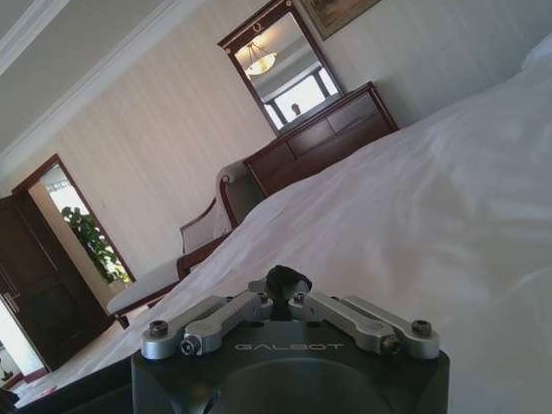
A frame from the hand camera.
The camera is separated from point column 218, row 152 by 3.76 m.
Point column 435, row 33 sits 2.99 m from the camera.
The z-distance from the camera to point column 450, row 153 is 0.60 m.
Point column 430, row 106 has a depth from the camera of 3.13 m.
Point column 435, row 33 and point column 450, row 153 sit about 2.85 m from each other.
Seen from the camera, point column 315, row 228 lies at a depth of 0.65 m.
